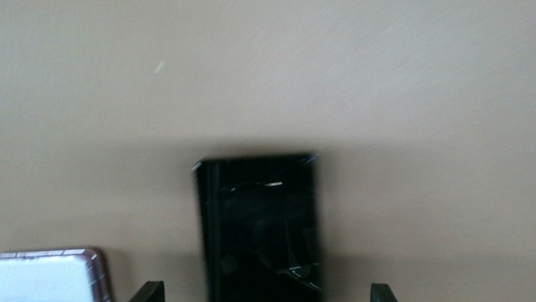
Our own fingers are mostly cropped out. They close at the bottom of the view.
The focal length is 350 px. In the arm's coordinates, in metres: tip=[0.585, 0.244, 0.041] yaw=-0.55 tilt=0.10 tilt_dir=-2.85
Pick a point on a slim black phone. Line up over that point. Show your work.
Slim black phone: at (260, 254)
Where the gripper would land: (275, 258)
Gap right in the picture ~ -0.009 m
Gap up in the picture ~ 0.003 m
Picture right, in the arm's axes = (cos(yaw), sin(yaw)) = (cos(-0.55), sin(-0.55)) = (0.853, -0.523)
Picture up, in the arm's axes = (-sin(yaw), cos(yaw)) = (0.523, 0.853)
Move = gap right * picture right + gap up * picture up = -0.009 * (0.853, -0.523) + 0.003 * (0.523, 0.853) = (-0.006, 0.007) m
Target = tip + move = (0.585, 0.244) + (-0.006, 0.007) = (0.579, 0.251) m
Distance to move = sqrt((-0.006)**2 + 0.007**2) = 0.009 m
Lined up to begin with (within 0.02 m)? 0.009 < 0.02, so yes
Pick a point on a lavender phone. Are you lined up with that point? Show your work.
Lavender phone: at (50, 287)
Where the gripper would land: (275, 258)
Gap right in the picture ~ -0.143 m
Gap up in the picture ~ -0.022 m
Picture right, in the arm's axes = (cos(yaw), sin(yaw)) = (cos(-0.55), sin(-0.55)) = (0.853, -0.523)
Picture up, in the arm's axes = (-sin(yaw), cos(yaw)) = (0.523, 0.853)
Move = gap right * picture right + gap up * picture up = -0.143 * (0.853, -0.523) + (-0.022) * (0.523, 0.853) = (-0.133, 0.056) m
Target = tip + move = (0.585, 0.244) + (-0.133, 0.056) = (0.452, 0.300) m
Distance to move = sqrt((-0.133)**2 + 0.056**2) = 0.144 m
Lined up (within 0.02 m)? 0.144 >= 0.02, so no
